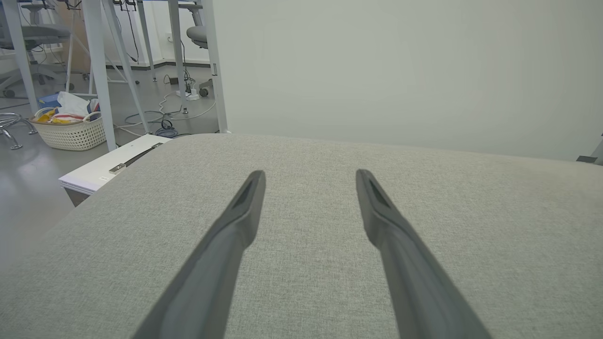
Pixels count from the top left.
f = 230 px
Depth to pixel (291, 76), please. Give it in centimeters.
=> 65.6 centimeters
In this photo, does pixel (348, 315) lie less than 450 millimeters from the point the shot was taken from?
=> yep
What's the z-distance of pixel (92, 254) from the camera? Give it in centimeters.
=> 23.4 centimeters
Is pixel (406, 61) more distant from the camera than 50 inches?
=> nope
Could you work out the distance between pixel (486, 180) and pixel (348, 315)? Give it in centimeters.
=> 33.4 centimeters
